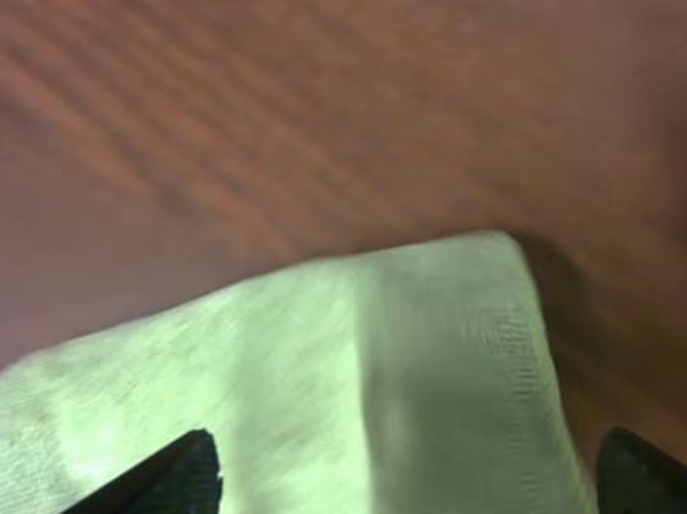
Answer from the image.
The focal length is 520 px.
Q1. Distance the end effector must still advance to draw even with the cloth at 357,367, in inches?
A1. 2.9 in

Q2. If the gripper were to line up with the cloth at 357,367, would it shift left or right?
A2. left

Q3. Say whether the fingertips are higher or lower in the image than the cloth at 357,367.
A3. lower

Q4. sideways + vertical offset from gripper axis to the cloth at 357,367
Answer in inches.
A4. left 0.6 in; down 1.1 in

